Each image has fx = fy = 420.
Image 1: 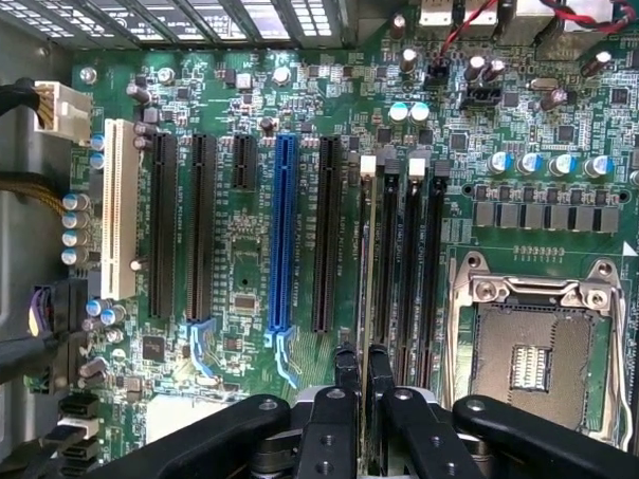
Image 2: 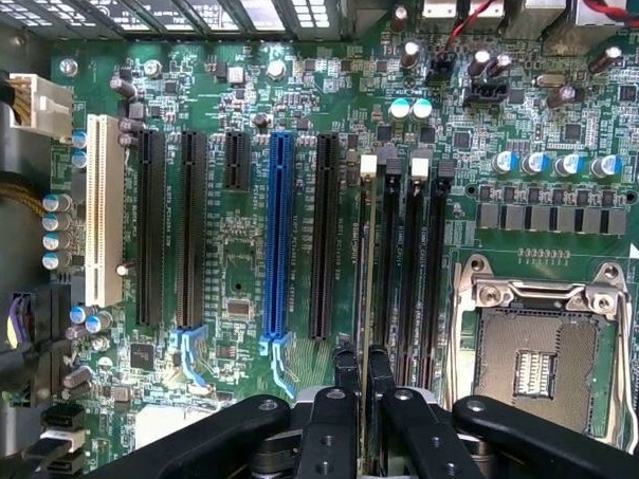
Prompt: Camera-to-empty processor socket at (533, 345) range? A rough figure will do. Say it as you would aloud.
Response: Seven inches

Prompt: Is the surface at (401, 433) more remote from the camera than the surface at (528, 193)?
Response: No

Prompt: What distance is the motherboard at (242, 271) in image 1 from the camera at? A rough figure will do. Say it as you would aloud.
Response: Eight inches

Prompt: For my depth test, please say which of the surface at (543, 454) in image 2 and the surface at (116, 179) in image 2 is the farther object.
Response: The surface at (116, 179) in image 2

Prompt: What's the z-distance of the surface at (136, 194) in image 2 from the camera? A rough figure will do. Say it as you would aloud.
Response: Eight inches

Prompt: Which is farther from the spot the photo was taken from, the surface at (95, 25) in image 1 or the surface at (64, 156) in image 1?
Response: The surface at (64, 156) in image 1

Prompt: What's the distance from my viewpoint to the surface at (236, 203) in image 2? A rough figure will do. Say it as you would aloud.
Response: Eight inches

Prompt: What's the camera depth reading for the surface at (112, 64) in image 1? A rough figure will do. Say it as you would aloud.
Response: Eight inches

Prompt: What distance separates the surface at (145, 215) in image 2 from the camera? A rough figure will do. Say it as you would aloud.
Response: Seven inches

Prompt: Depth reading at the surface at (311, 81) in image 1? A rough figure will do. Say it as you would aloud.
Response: Eight inches

